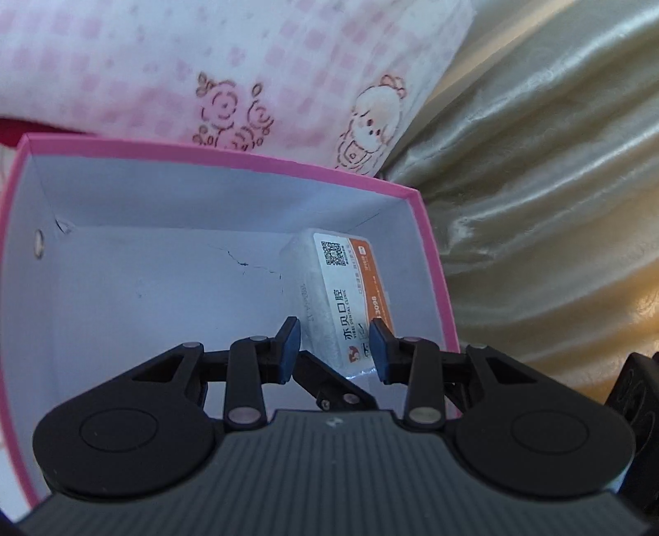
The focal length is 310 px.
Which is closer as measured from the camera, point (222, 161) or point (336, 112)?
point (222, 161)

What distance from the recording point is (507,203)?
17.11 inches

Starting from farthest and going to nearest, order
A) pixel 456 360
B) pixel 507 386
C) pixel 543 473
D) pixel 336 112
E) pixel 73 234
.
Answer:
pixel 336 112
pixel 73 234
pixel 456 360
pixel 507 386
pixel 543 473

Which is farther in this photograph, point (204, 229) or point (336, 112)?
point (336, 112)

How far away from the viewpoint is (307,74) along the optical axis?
0.24m

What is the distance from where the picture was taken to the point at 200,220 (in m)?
0.23

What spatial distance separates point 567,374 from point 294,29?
0.58 metres

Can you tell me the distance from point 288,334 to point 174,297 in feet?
0.45

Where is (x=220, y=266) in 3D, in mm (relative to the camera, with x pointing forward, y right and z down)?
(242, -93, 10)

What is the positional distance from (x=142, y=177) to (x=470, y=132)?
48.8 centimetres

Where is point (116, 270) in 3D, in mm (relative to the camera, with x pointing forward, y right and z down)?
(189, -162, 12)

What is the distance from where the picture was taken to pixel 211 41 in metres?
0.18

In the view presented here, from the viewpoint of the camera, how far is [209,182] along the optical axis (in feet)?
0.58

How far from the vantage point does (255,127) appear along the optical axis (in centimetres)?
24.5

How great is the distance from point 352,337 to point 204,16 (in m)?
0.25

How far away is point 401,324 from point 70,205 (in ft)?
0.92

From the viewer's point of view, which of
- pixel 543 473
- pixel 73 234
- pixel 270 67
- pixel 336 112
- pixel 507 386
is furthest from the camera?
pixel 336 112

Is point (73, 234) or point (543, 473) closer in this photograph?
point (543, 473)

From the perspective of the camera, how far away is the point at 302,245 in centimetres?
15.7

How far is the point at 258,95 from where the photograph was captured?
0.23 m

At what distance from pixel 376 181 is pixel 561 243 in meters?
0.40

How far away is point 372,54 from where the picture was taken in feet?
0.86

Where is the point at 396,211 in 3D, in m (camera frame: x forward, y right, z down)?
(0.269, 0.057, -0.038)
